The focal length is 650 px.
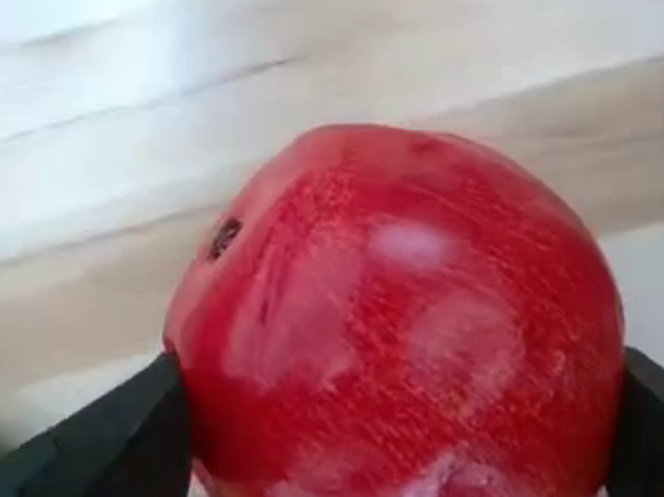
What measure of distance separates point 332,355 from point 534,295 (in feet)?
0.089

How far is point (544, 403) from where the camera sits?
0.271 feet

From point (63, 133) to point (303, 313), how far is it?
116 millimetres

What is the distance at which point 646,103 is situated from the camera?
169 mm

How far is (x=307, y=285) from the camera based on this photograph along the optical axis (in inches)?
3.42

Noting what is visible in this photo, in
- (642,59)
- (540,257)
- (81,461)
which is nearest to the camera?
(81,461)

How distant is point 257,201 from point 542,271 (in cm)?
4.1

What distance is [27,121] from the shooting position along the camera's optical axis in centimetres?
17.2

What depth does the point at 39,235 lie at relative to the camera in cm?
17.7

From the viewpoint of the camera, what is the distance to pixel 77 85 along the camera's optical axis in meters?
0.170

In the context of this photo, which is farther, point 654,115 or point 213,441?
point 654,115

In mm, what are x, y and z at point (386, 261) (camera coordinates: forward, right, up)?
(85, 7, -2)

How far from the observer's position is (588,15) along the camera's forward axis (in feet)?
0.542

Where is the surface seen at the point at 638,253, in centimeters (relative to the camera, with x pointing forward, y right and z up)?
(17.5, 8.1, -0.2)

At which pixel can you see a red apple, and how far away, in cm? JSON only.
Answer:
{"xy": [400, 357], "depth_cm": 8.3}

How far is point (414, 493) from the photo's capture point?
0.083m

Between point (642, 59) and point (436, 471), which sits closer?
point (436, 471)

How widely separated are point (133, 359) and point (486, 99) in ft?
0.391
